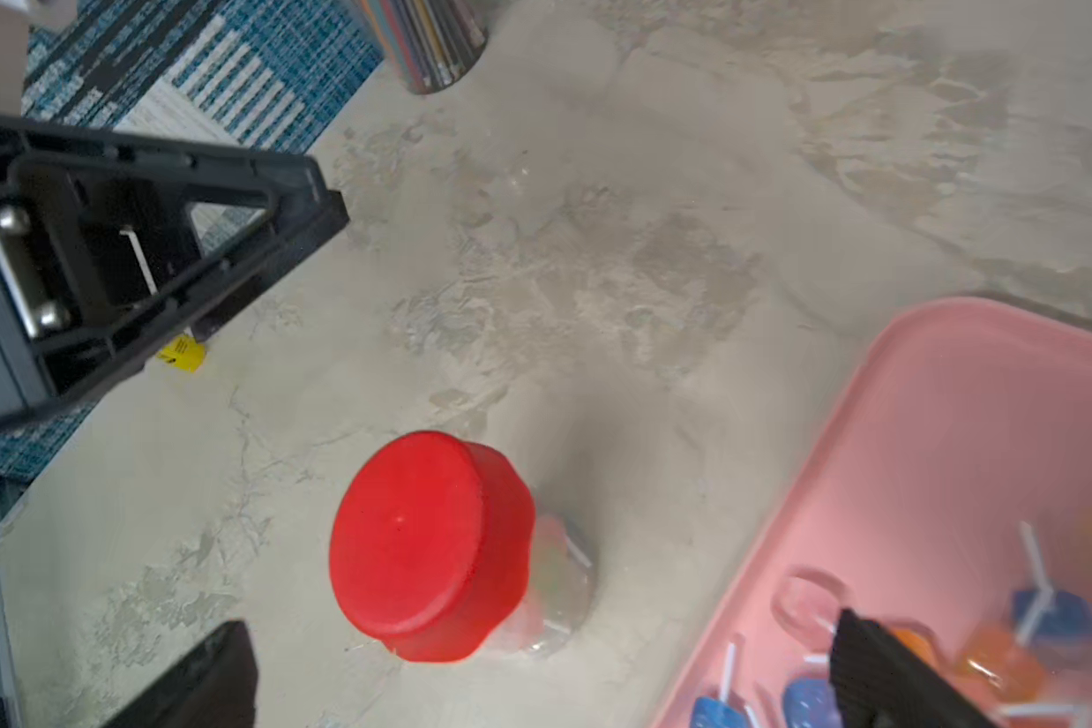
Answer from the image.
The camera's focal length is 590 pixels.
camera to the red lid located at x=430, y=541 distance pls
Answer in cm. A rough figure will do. The range from the camera to the red lid located at x=430, y=541 is 19 cm.
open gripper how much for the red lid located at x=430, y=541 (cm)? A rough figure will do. The width across the red lid located at x=430, y=541 works out to 7 cm.
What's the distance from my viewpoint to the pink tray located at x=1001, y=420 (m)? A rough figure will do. From the lens, the pink tray located at x=1001, y=420 is about 0.23 m away.
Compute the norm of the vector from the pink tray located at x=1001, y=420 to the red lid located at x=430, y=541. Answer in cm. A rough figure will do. In the real scene, the pink tray located at x=1001, y=420 and the red lid located at x=430, y=541 are separated by 22 cm, point to point.
